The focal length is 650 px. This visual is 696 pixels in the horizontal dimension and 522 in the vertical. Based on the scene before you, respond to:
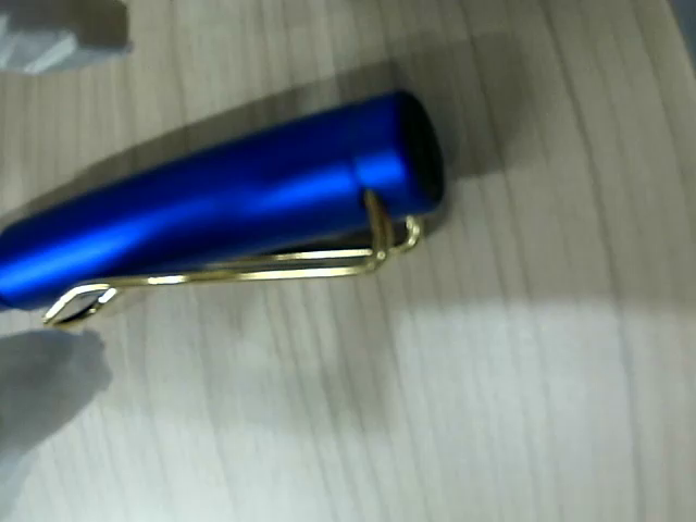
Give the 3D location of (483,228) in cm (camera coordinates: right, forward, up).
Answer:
(1.1, 6.6, 0.5)

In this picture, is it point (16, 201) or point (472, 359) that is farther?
point (16, 201)

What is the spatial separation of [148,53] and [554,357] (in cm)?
6.3

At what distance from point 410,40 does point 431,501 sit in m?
0.051

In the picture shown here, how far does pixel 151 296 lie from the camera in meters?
0.081

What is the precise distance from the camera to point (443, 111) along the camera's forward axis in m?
0.066

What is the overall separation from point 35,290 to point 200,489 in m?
0.035

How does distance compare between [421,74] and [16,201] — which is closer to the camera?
[421,74]

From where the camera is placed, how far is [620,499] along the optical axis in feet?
0.201

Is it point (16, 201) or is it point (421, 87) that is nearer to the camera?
point (421, 87)

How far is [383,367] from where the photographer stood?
70 millimetres

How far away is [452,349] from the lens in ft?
0.221

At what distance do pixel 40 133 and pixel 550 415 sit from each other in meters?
0.081

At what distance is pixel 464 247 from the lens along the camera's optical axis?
0.066m

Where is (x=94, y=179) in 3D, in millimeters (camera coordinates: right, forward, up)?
(-39, 80, 13)

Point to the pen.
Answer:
[218,206]

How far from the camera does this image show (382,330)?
7.0 cm

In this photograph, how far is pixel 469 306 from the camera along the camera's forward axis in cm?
6.7
